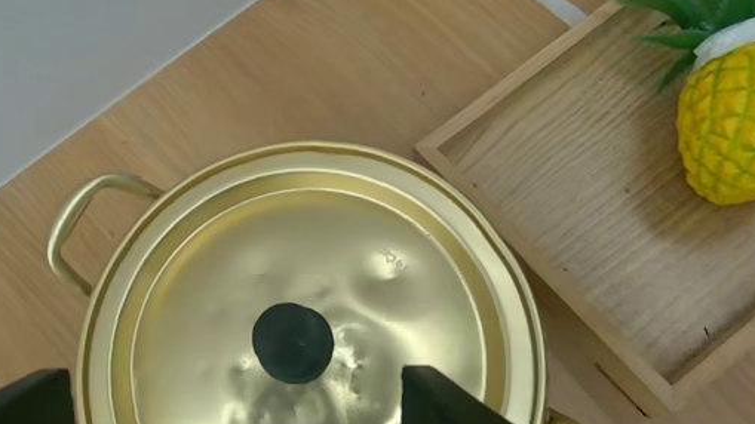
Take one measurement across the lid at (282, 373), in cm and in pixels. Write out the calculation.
Real size ~ 16.8 cm
Edge pixels: (82, 373), (543, 373)
Size in pixels = 543 - 82 = 461 px
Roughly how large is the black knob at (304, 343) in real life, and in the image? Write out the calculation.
Real size ~ 2.6 cm
Edge pixels: (252, 343), (333, 343)
Size in pixels = 333 - 252 = 81 px
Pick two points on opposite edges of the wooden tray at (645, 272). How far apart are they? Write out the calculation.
Real size ~ 16.3 cm
Edge pixels: (524, 64), (727, 367)
Size in pixels = sqrt((727 - 524)**2 + (367 - 64)**2) = 365 px
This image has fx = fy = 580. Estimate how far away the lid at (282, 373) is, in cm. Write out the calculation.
Distance = focal length * real size / size in pixels = 580 * 16.8 / 461 = 21.1 cm
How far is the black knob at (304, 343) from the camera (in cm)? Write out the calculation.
Distance = focal length * real size / size in pixels = 580 * 2.6 / 81 = 18.6 cm
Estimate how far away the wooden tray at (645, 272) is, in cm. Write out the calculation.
Distance = focal length * real size / size in pixels = 580 * 16.3 / 365 = 25.9 cm
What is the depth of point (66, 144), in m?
0.344
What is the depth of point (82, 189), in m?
0.227
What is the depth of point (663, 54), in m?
0.299
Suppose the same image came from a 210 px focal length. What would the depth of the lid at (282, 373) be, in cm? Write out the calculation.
Distance = focal length * real size / size in pixels = 210 * 16.8 / 461 = 7.7 cm
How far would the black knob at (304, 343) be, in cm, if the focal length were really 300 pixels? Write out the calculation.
Distance = focal length * real size / size in pixels = 300 * 2.6 / 81 = 9.6 cm
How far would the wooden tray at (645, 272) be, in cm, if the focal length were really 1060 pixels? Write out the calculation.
Distance = focal length * real size / size in pixels = 1060 * 16.3 / 365 = 47.3 cm
